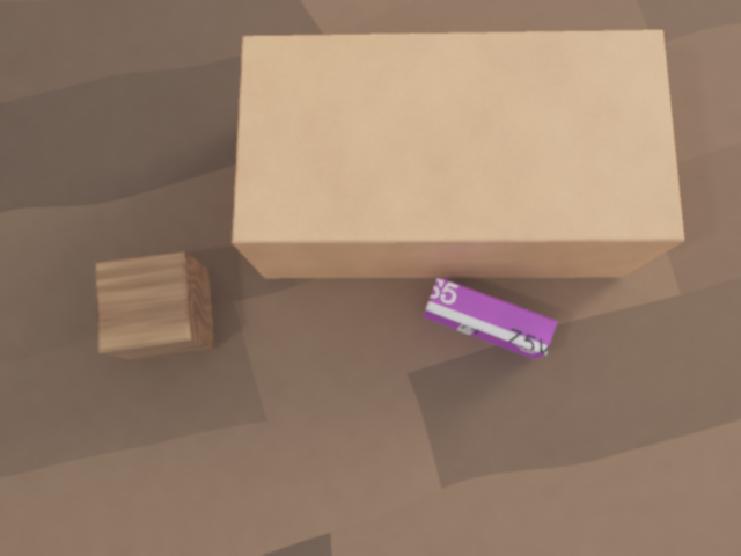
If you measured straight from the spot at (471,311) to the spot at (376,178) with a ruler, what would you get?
~0.071 m
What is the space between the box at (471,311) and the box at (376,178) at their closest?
~0.004 m
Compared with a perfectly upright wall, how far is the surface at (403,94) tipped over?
~90 degrees
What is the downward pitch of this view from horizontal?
~78 degrees
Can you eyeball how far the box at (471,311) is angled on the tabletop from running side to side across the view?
~21 degrees
